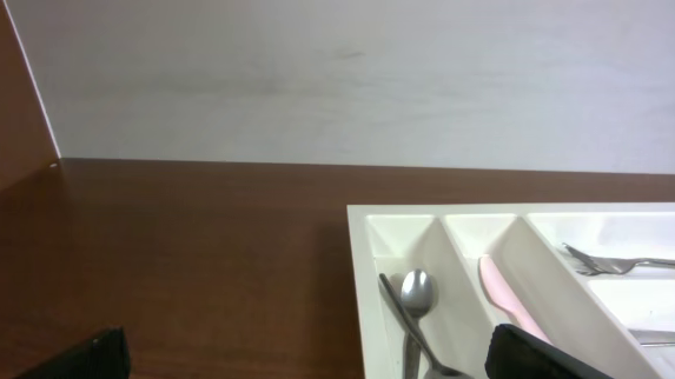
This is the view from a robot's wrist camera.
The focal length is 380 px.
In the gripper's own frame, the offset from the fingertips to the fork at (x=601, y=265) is 292 mm to the right, 143 mm down and 249 mm forward.
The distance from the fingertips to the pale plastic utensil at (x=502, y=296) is 309 mm.
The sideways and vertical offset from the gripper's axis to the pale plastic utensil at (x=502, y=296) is 174 mm to the right and 148 mm down.
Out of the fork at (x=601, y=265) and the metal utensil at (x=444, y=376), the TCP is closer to the metal utensil.
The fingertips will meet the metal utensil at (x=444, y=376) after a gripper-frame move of 98 mm to the right, 159 mm down and 128 mm forward.
